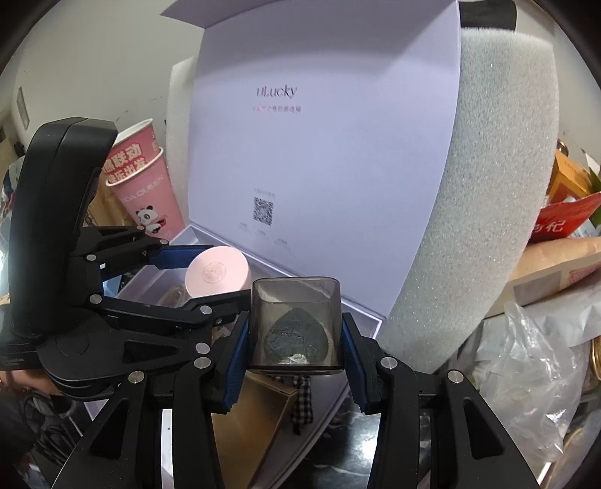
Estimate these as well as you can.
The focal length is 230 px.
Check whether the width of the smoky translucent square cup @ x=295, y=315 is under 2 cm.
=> no
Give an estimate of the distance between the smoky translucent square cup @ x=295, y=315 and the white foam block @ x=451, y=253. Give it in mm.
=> around 92 mm
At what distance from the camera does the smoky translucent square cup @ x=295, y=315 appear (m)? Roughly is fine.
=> around 0.10 m
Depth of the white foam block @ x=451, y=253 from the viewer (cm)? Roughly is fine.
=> around 11 cm
